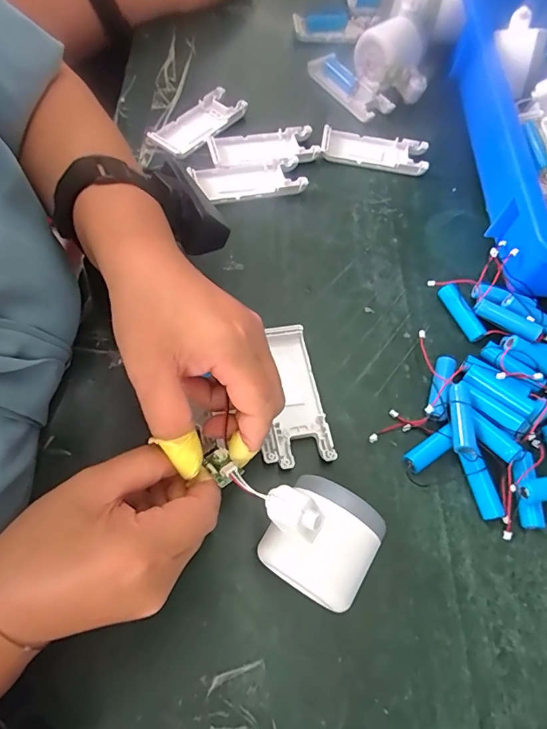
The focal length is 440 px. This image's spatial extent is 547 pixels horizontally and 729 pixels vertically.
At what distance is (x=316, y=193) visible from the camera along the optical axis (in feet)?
1.370

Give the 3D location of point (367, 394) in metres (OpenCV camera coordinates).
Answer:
(0.071, 0.023, 0.334)

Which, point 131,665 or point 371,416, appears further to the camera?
point 371,416

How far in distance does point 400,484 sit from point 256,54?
50.2cm

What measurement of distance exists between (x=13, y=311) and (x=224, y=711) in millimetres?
253

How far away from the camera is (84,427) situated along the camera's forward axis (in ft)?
1.004

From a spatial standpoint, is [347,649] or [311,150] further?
[311,150]

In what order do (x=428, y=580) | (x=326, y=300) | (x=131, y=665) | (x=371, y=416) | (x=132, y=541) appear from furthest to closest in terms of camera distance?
(x=326, y=300), (x=371, y=416), (x=428, y=580), (x=131, y=665), (x=132, y=541)

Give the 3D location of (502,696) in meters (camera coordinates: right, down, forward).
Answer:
(0.132, 0.192, 0.256)

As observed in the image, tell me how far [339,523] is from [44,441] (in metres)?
0.200

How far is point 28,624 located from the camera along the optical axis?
19.7 cm

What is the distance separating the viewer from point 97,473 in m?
0.223

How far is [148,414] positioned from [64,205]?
14.9 centimetres

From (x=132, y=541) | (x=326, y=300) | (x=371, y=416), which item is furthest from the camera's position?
(x=326, y=300)

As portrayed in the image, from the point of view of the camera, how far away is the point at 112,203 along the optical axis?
0.831 feet

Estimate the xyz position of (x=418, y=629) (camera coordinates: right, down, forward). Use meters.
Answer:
(0.088, 0.161, 0.268)

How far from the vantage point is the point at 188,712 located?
0.789 feet

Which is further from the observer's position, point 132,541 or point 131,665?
point 131,665

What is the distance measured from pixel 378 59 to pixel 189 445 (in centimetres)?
44.4

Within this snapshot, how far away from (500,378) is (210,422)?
0.700ft

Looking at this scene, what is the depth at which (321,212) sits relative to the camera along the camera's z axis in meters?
0.409

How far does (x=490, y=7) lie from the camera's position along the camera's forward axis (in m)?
0.462

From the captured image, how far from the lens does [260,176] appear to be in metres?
0.417
